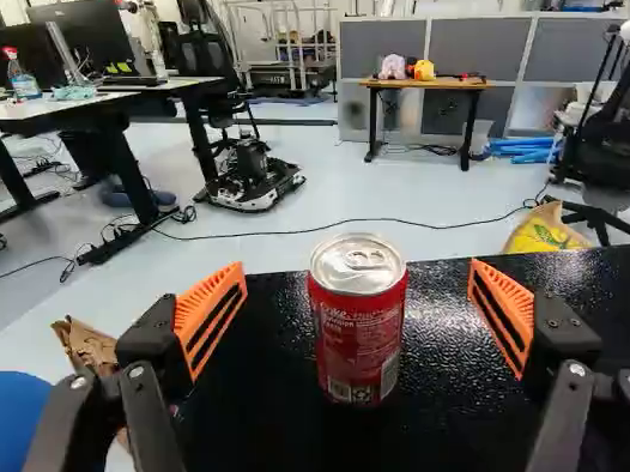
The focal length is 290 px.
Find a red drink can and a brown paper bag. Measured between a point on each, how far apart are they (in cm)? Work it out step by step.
Red drink can: at (359, 327), depth ≈ 15.2 cm
Brown paper bag: at (88, 346), depth ≈ 78.1 cm
Offset across the image ≈ 81.8 cm
Depth offset = 78.1 - 15.2 = 62.9 cm
Straight-line distance = sqrt(offset across the image^2 + depth offset^2) = sqrt(81.8^2 + 62.9^2) = 103.2 cm
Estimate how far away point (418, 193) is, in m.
2.175
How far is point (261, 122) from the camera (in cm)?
397.8
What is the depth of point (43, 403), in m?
0.395
